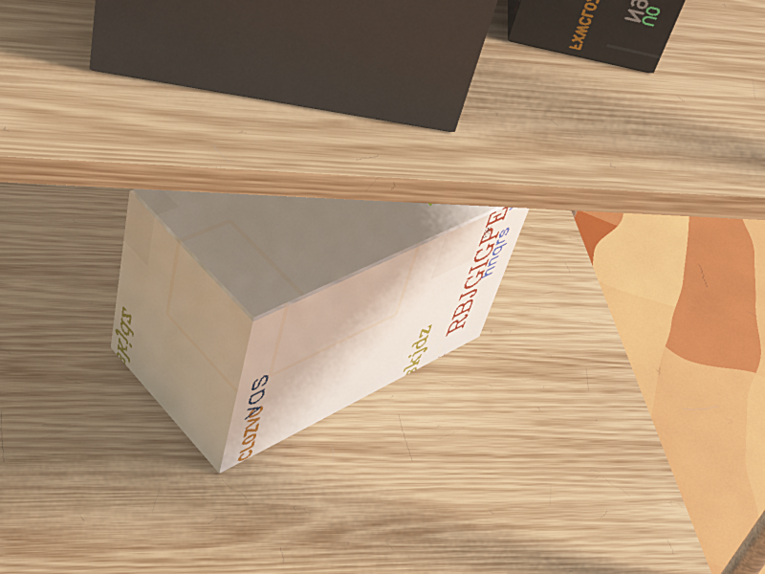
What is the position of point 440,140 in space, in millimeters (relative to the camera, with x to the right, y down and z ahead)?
(14, -35, 328)

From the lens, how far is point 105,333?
20.04 inches

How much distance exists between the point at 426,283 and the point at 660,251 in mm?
179

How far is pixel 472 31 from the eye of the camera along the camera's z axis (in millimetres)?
310

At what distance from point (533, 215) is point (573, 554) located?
180 mm

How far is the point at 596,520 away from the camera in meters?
0.497

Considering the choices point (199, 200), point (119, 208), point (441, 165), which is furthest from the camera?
point (119, 208)

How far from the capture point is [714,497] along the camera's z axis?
20.74 inches

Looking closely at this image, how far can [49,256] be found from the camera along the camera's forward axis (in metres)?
0.530

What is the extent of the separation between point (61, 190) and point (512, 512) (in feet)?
0.730

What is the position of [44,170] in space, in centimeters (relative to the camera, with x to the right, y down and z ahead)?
(-7.2, -2.5, 29.5)

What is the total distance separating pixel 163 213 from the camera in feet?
1.464

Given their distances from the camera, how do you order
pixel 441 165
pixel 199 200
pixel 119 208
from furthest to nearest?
pixel 119 208
pixel 199 200
pixel 441 165

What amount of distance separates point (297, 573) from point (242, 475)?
1.67 inches

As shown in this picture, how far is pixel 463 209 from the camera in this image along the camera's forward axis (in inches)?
18.94

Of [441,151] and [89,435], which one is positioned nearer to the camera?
[441,151]

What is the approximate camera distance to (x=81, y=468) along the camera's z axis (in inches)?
18.28

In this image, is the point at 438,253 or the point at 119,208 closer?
the point at 438,253

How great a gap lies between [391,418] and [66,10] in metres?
0.227

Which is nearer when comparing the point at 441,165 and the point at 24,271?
the point at 441,165

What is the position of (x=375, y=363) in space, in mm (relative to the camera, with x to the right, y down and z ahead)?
(-3, 28, 500)

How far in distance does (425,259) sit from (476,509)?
0.300 ft

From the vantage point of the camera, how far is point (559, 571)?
477 millimetres
